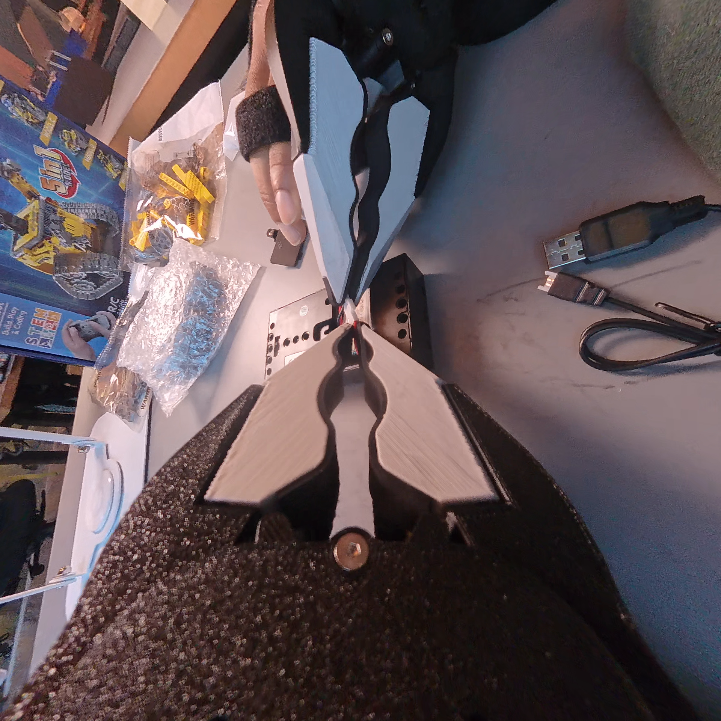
- What's the length of the vector from the spot at pixel (x=421, y=65) to the spot at pixel (x=337, y=168) in cm? Leave out the unit.
= 6.6
- How far is the spot at pixel (x=340, y=463) located from the spot at pixel (x=198, y=275) in cm? Leave out the unit.
= 21.2
- Compared with the spot at pixel (x=340, y=463), is the spot at pixel (x=686, y=214) closer to the camera? True or false?
= True.
- dist the spot at pixel (x=191, y=189) to the spot at pixel (x=179, y=97) in cm? Leave out the unit.
= 24.3
- Which is at a greater distance from the camera, the spot at pixel (x=179, y=97) or the spot at pixel (x=421, y=65)?
= spot at pixel (x=179, y=97)
- What is the depth value of the spot at pixel (x=337, y=168) in cm? Leave out the unit.
= 13.0
- Compared with the spot at pixel (x=191, y=189), is the spot at pixel (x=198, y=275) closer to the camera? True or false?
= True.
